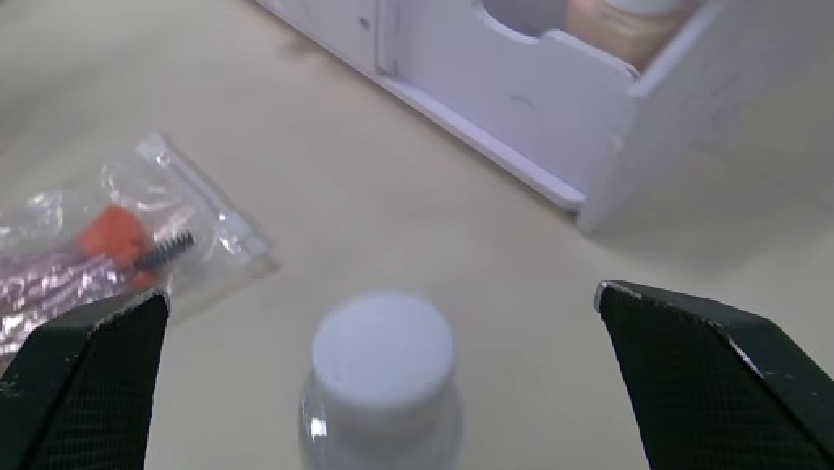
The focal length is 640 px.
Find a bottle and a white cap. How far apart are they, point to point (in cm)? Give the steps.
Bottle: pixel (381, 405), depth ≈ 9.5 cm
White cap: pixel (384, 346), depth ≈ 9.8 cm
Offset in the image plane ≈ 0.9 cm
Depth offset = 9.8 − 9.5 = 0.3 cm
Straight-line distance = √(offset in the image plane² + depth offset²) = √(0.9² + 0.3²) = 0.9 cm
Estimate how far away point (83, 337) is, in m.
0.073
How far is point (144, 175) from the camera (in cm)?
27.8
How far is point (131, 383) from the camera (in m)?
0.084
